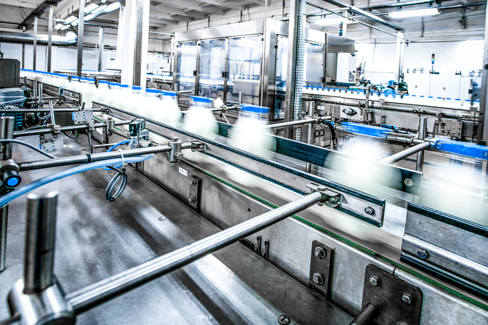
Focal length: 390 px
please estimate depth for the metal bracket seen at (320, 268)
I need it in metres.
The distance from the camera to the metal bracket seen at (320, 268) is 0.528 m.
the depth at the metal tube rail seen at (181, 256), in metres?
The camera is separated from the metal tube rail seen at (181, 256) by 0.336 m.
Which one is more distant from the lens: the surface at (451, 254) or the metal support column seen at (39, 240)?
Between the surface at (451, 254) and the metal support column seen at (39, 240), the one lying at greater depth is the surface at (451, 254).
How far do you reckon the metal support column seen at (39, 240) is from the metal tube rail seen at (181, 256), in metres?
The Euclidean distance from the metal support column seen at (39, 240) to the metal tube rail seen at (181, 256) measures 0.111 m.
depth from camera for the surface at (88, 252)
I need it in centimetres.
Seen from the camera, the surface at (88, 252) lies at a depth of 62.0 cm.
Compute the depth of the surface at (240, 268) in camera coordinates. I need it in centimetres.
The z-distance from the camera to the surface at (240, 268) is 59.6 cm.
